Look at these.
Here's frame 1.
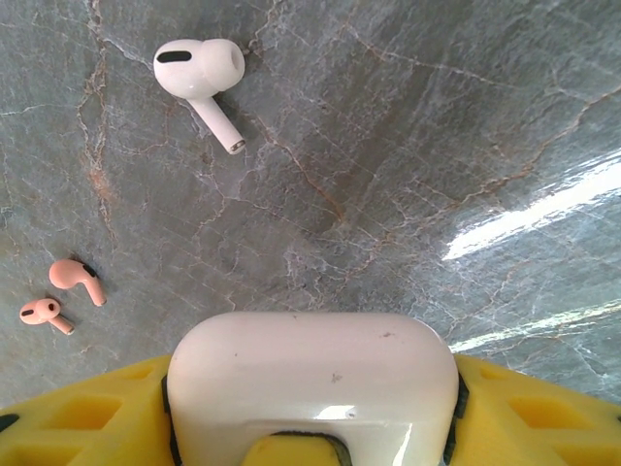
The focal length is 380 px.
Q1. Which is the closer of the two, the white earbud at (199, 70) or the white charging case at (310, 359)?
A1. white charging case

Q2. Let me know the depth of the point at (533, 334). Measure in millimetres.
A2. 127

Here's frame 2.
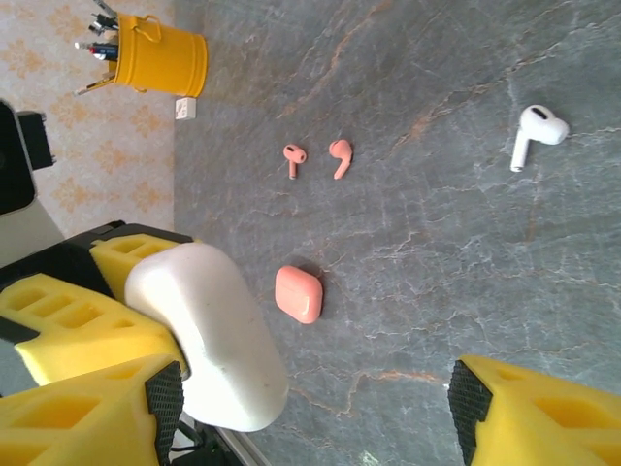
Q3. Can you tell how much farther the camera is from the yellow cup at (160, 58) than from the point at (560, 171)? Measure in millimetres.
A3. 320

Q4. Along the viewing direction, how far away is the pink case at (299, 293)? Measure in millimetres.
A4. 339

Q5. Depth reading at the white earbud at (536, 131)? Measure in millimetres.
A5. 183

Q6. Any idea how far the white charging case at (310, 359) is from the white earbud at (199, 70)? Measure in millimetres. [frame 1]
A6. 74

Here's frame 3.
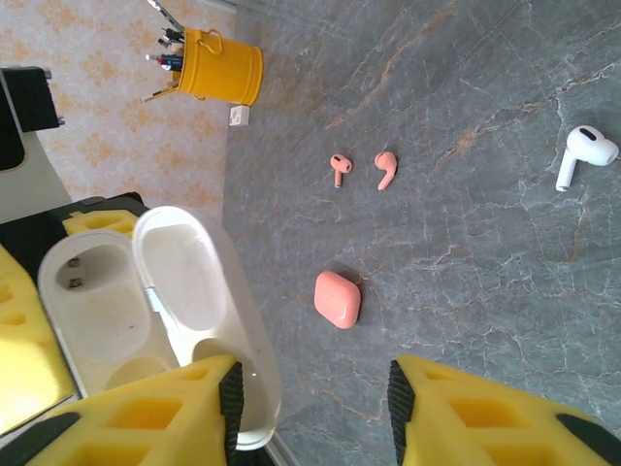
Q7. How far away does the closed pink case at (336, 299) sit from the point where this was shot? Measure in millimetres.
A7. 351

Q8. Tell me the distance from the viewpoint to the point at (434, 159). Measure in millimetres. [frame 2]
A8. 245

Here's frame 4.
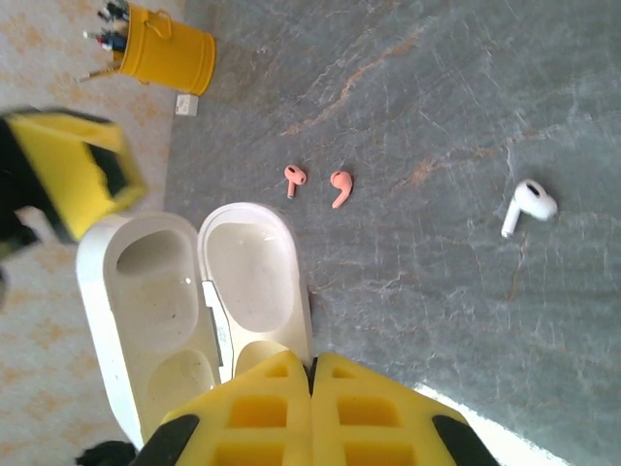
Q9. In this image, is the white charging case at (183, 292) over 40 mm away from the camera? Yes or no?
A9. Yes

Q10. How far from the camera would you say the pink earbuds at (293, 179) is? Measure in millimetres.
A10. 365

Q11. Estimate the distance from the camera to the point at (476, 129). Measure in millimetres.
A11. 235

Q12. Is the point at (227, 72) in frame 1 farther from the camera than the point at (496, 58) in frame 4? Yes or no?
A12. No

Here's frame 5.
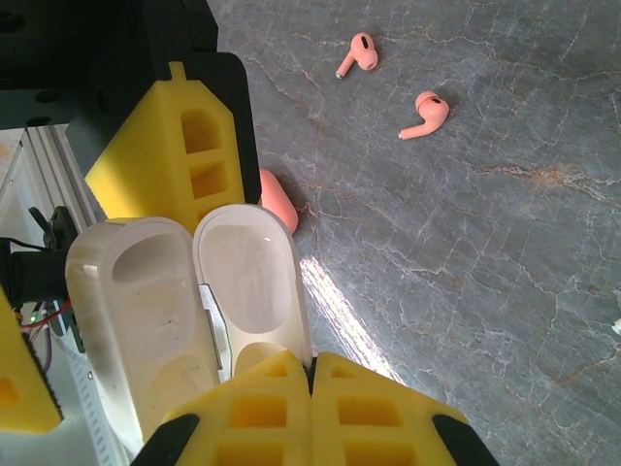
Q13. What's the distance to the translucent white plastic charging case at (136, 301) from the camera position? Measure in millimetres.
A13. 76

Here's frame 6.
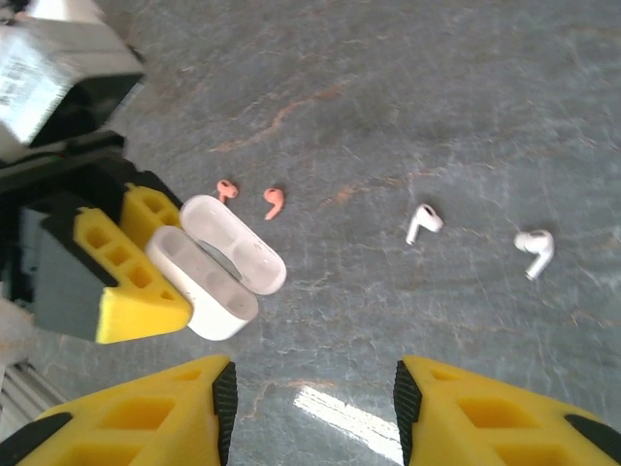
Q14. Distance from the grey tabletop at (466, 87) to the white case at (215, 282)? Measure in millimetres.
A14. 240

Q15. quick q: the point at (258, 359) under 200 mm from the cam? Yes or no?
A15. No

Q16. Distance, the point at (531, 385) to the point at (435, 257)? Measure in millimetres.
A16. 107

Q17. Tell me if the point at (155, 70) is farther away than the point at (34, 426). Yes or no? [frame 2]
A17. Yes

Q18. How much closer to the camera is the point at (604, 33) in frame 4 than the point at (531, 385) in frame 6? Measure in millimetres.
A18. 67

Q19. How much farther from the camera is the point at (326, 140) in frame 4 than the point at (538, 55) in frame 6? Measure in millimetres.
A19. 81

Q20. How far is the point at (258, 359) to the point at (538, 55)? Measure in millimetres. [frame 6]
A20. 349

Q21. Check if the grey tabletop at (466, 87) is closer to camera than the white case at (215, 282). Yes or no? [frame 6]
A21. No

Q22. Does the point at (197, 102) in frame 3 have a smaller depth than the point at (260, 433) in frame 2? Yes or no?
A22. No

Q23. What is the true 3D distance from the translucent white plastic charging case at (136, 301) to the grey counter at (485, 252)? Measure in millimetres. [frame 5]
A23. 184

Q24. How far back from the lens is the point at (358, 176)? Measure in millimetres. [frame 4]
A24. 313

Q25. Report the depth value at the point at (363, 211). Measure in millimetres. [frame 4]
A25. 307

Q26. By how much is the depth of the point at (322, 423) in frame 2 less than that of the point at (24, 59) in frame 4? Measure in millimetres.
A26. 242

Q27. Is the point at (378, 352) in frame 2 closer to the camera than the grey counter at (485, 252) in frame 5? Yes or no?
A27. No

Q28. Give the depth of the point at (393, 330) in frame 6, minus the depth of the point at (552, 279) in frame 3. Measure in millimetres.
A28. 102

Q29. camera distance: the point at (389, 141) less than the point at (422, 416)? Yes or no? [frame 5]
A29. No

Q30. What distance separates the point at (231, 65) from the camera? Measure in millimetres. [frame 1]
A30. 96

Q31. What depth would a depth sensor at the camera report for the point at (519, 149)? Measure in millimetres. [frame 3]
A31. 224

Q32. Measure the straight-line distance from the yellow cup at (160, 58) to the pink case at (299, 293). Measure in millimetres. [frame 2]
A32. 384

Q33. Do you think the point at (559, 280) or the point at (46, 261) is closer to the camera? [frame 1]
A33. point at (559, 280)

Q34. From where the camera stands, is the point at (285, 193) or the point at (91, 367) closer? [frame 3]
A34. point at (91, 367)

